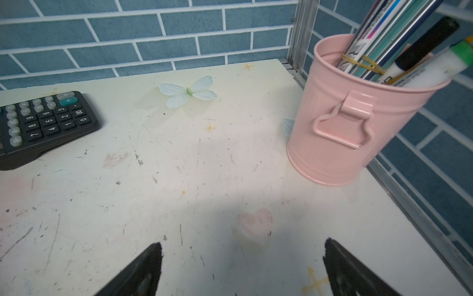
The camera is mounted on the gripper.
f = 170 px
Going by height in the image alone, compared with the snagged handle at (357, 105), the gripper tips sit lower.
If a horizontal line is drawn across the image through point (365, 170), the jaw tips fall below it.
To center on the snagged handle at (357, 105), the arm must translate right.
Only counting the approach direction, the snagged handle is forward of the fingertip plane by 67 mm.
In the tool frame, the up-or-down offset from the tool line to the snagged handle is 62 mm up.
